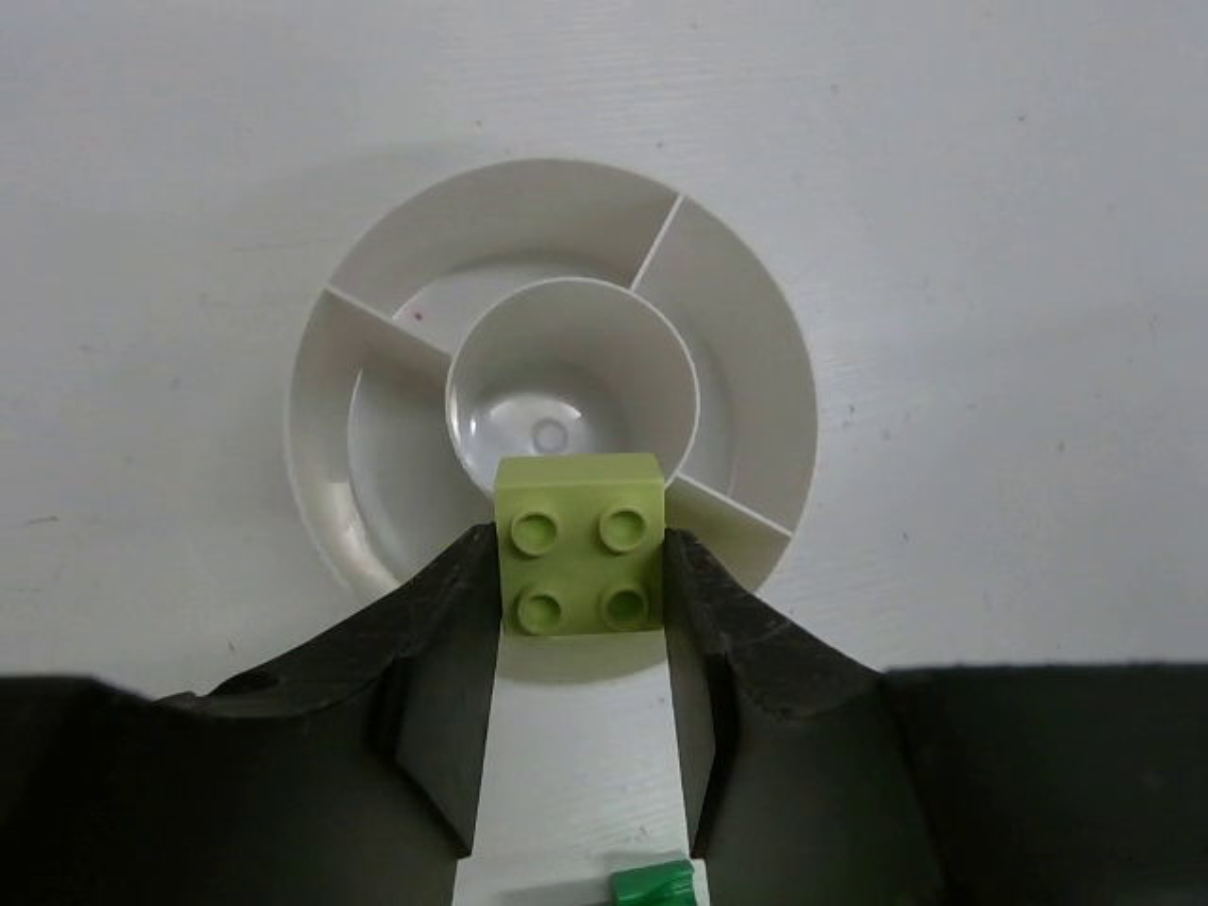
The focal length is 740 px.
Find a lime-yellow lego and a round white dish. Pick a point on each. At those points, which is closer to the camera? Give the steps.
Lime-yellow lego: at (582, 546), depth ~ 14.4 cm
Round white dish: at (748, 321), depth ~ 23.1 cm
Depths: 14.4 < 23.1
Closer: lime-yellow lego
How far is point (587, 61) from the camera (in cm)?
31.5
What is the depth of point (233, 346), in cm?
28.5
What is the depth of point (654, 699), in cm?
29.9
